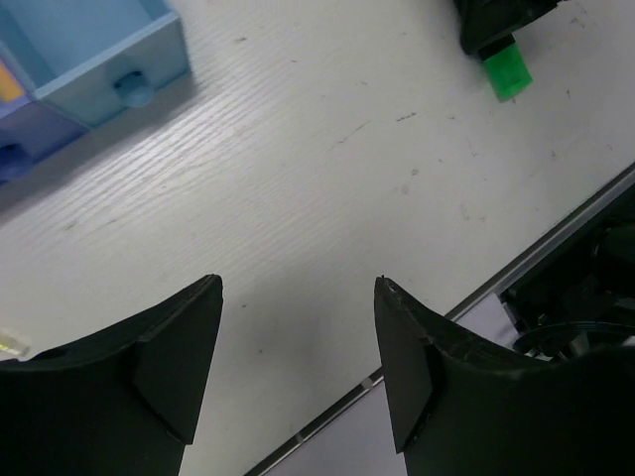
Relative to the point at (204, 337), the point at (596, 53) is further back by 18.4 cm.
Between the point at (436, 454) and the point at (141, 287), the one that lies farther from the camera is the point at (141, 287).
As far as I can tell, the point at (446, 199) is 29.6 cm from the camera.
